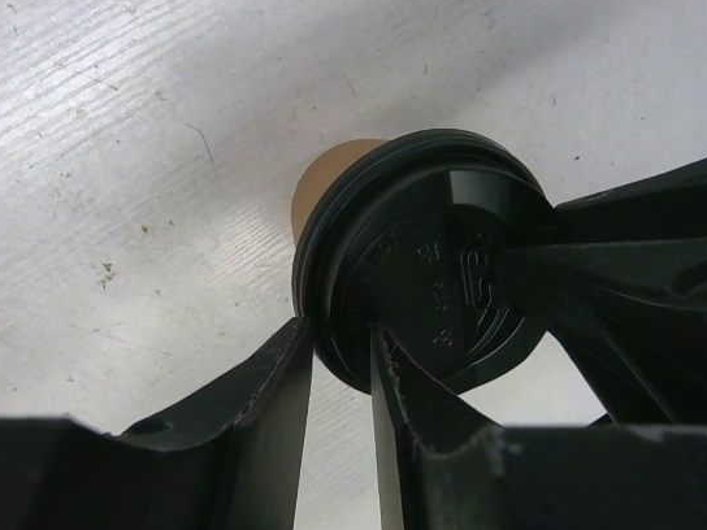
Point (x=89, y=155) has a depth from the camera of twenty-one centimetres.
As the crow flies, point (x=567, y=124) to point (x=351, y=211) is seventeen centimetres.
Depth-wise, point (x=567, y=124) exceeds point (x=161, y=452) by twenty-two centimetres.
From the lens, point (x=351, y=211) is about fourteen centimetres away.
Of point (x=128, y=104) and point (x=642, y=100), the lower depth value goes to point (x=128, y=104).
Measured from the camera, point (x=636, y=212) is thirteen centimetres away.
